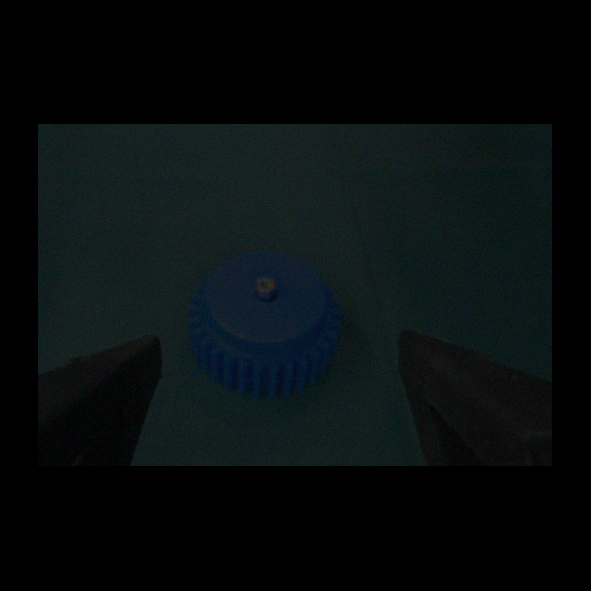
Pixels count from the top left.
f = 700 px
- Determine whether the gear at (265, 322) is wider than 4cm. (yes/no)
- Yes
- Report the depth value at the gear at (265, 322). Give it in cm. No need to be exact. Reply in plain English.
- The depth is 40cm.
